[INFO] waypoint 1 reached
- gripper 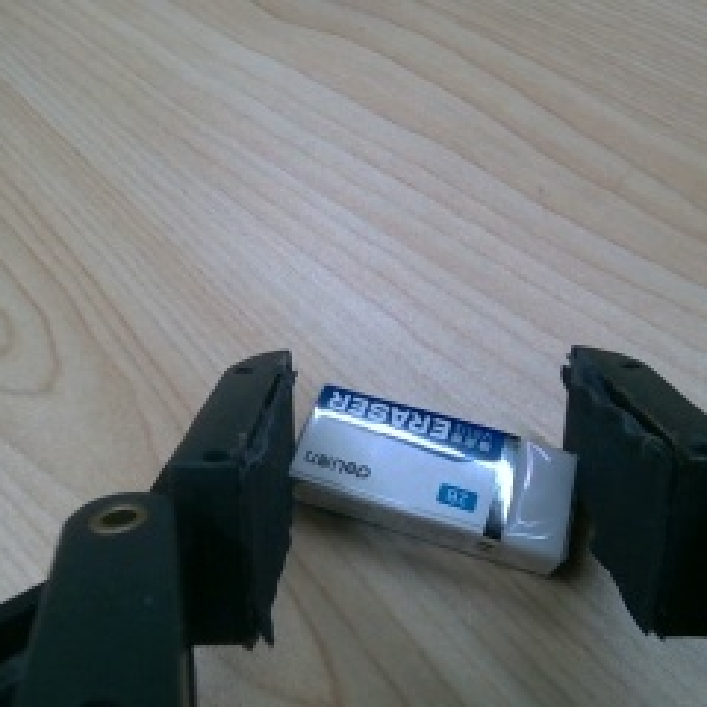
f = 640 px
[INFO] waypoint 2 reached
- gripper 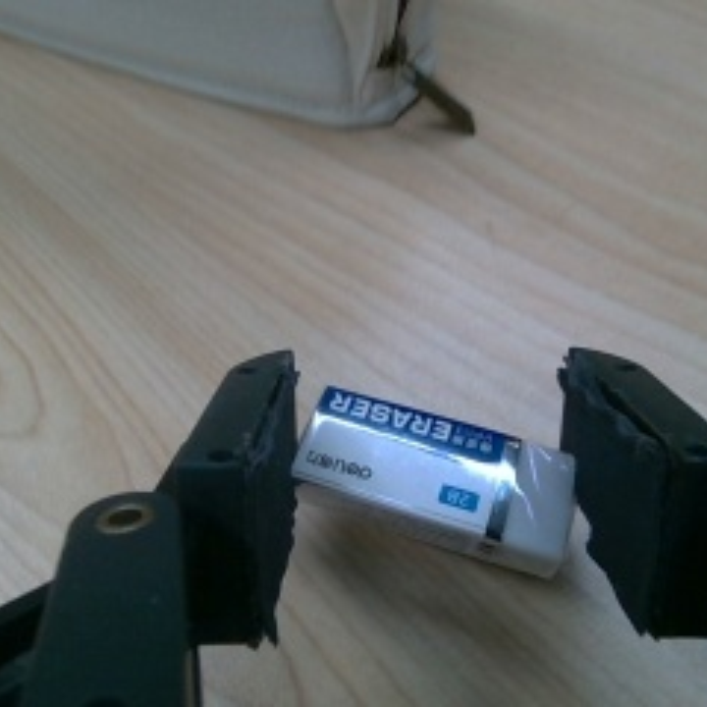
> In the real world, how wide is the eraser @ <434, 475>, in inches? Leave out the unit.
0.6
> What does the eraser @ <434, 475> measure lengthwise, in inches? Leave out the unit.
1.5
